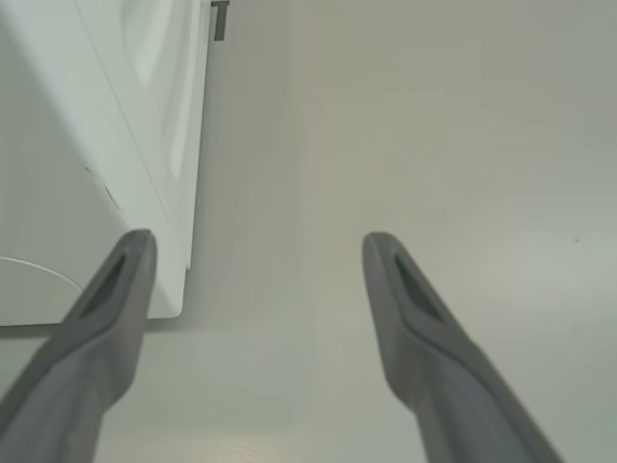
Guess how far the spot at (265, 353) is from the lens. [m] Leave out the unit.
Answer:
0.405
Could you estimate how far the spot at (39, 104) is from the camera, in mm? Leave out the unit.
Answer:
199
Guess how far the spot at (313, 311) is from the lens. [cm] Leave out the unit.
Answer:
42.4
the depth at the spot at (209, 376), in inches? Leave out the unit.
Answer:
15.5
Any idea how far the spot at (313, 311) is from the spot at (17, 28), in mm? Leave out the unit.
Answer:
305
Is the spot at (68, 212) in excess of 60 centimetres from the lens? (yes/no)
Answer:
No.
